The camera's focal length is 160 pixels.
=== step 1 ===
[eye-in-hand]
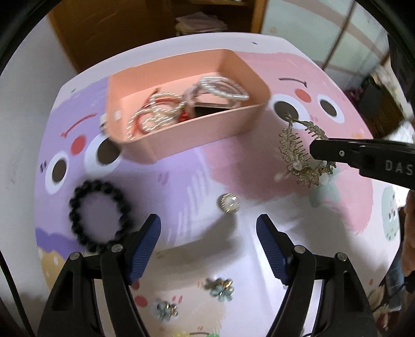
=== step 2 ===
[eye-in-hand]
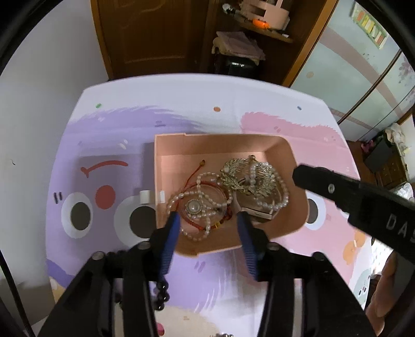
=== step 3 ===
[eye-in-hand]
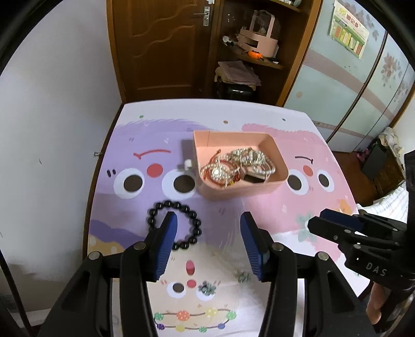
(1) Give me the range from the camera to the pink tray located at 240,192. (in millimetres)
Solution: That's 276 mm.
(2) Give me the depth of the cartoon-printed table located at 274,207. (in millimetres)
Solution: Looks like 291 mm.
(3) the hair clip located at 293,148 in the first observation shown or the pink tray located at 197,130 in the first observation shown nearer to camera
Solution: The hair clip is in front.
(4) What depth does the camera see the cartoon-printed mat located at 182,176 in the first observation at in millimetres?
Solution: 162 mm or so.
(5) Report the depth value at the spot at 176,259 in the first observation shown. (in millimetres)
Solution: Roughly 135 mm.
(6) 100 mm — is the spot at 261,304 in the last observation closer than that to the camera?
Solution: No.
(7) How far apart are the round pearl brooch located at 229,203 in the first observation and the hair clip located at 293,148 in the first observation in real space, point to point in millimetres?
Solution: Close to 79 mm.
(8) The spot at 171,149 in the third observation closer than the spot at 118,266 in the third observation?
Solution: No.
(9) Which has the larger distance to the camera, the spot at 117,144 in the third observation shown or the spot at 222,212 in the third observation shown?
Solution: It's the spot at 117,144 in the third observation shown.
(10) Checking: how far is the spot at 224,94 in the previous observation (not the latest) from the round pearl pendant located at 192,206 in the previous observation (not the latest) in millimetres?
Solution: It's about 219 mm.
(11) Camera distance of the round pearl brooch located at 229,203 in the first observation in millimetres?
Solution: Approximately 153 mm.
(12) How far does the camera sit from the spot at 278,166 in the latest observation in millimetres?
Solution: The spot at 278,166 in the latest observation sits about 314 mm away.
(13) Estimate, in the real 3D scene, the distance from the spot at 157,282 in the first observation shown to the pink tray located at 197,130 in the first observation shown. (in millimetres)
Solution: It comes to 153 mm.
